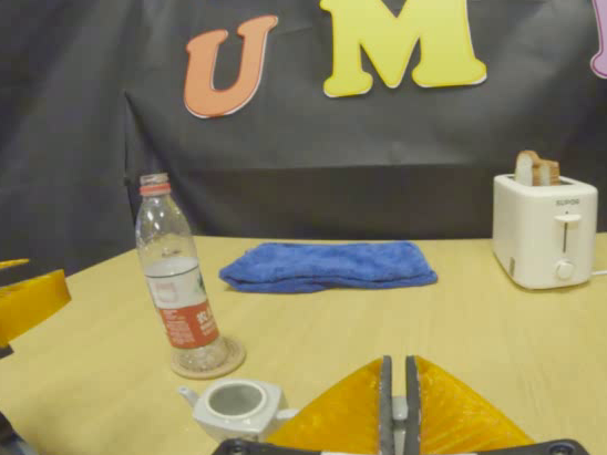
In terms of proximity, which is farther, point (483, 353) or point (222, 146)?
point (222, 146)

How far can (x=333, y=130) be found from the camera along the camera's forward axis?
763mm

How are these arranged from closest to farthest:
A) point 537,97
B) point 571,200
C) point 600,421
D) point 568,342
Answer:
1. point 600,421
2. point 568,342
3. point 571,200
4. point 537,97

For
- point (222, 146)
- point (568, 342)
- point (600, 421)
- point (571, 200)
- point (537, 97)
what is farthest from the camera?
point (222, 146)

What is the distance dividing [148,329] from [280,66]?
0.694 metres

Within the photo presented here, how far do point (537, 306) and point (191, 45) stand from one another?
3.533ft

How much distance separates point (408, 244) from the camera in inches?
26.48

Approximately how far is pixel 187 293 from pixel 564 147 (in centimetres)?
67.0

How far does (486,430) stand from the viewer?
7.7cm

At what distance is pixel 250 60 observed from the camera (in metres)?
0.834

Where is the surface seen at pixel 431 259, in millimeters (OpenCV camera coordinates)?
(226, 65, 620)

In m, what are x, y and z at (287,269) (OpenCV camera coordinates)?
(-0.027, 0.074, 0.575)

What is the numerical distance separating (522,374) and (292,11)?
93.0 cm

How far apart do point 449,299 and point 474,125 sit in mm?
389

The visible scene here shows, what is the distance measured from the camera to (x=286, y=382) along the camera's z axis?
0.326 metres

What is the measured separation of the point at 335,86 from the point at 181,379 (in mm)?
691

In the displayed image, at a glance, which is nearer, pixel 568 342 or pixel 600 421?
pixel 600 421

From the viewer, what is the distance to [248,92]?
84.9 centimetres

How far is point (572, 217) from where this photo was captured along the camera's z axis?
1.244 feet

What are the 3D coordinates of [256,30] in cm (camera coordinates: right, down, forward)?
(-15.3, -56.5, 81.4)

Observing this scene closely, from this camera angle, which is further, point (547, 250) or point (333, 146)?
point (333, 146)

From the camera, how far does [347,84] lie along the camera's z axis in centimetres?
72.9

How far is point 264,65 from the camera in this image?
819mm
